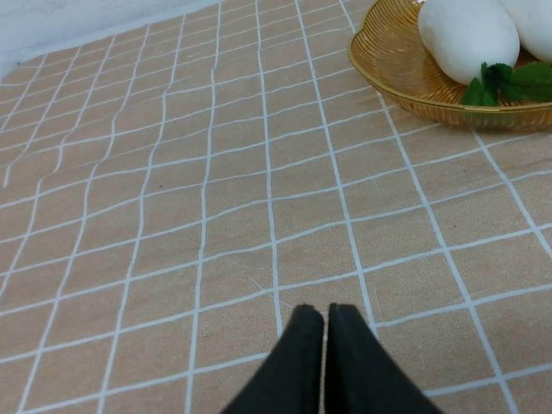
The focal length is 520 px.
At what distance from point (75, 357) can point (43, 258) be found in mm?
103

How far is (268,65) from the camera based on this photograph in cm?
51.3

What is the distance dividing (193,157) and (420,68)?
0.196 metres

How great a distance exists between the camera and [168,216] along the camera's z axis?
0.367 meters

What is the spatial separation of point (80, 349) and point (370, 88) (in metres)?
0.288

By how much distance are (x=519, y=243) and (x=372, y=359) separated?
8.24 inches

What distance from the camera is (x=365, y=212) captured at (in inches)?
12.43

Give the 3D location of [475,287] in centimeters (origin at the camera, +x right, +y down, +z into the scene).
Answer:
(9.9, 4.0, 25.3)

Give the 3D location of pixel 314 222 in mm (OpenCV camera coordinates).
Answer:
(24, 9, 321)

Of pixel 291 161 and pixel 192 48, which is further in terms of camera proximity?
pixel 192 48

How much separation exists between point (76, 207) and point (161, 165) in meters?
0.070

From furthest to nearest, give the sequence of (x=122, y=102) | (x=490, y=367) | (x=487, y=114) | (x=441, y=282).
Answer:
(x=122, y=102) > (x=487, y=114) > (x=441, y=282) > (x=490, y=367)

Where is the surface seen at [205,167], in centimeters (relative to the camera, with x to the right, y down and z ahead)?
(-5.4, -3.0, 40.3)

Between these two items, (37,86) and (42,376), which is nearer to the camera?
(42,376)

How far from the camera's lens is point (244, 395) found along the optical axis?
79 mm

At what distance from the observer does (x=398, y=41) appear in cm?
43.1

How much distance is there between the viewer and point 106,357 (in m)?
0.286

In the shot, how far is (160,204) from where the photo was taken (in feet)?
1.248

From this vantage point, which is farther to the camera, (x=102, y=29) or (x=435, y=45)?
(x=102, y=29)

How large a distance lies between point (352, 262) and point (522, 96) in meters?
0.153

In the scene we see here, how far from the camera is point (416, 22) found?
1.468 feet

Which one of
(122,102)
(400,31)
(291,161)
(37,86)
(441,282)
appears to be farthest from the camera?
(37,86)

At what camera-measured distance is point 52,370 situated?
290 millimetres
